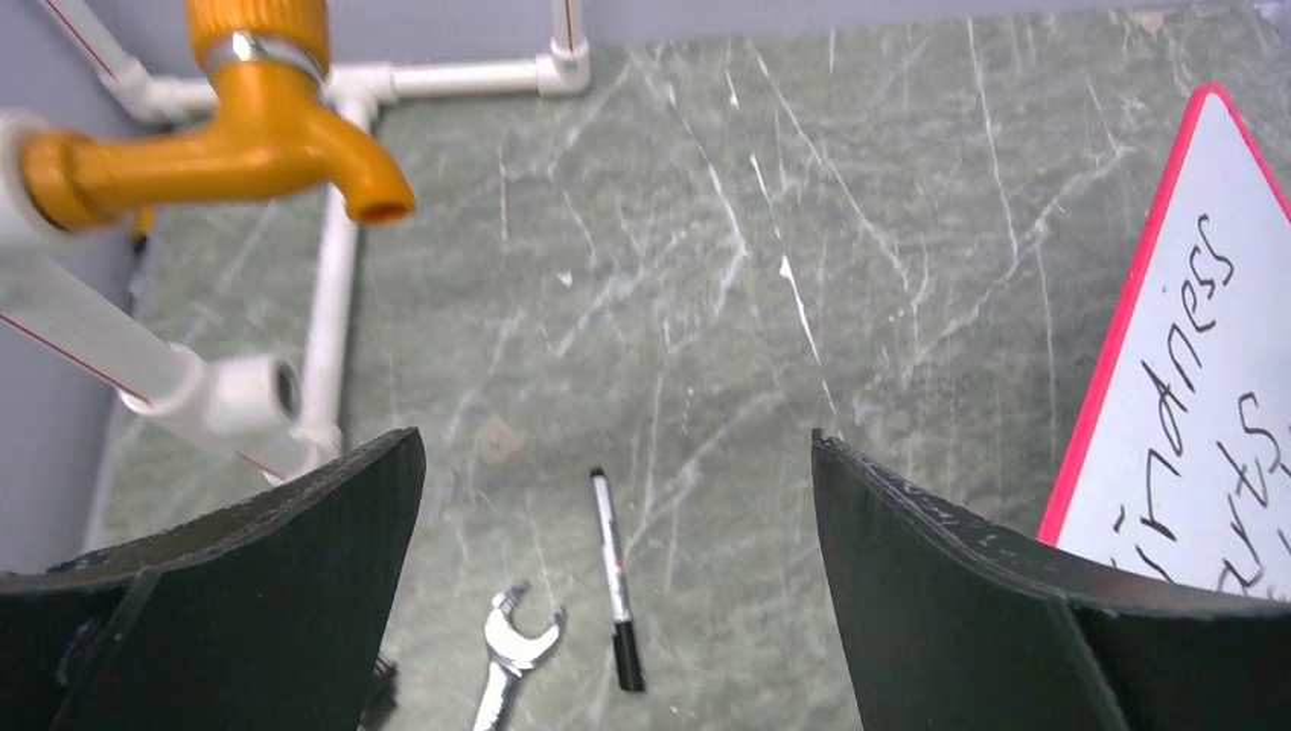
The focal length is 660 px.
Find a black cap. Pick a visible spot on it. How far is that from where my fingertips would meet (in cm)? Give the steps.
Where the fingertips would meet: at (616, 447), depth ≈ 14.9 cm
Black cap: at (624, 638), depth ≈ 40.2 cm
Ahead = object depth - fingertip depth = 40.2 - 14.9 = 25.3 cm
Right of the fingertips ≈ -0.5 cm
Down from the fingertips ≈ 14.8 cm
Total distance = √(ahead² + right² + down²) = √(25.3² + (-0.5)² + 14.8²) = 29.3 cm
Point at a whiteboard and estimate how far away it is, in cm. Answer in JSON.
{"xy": [1171, 491], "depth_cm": 31.9}
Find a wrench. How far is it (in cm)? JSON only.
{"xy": [518, 654], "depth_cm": 39.5}
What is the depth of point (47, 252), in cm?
18.8
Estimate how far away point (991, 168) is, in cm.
59.2
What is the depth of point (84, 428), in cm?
46.3
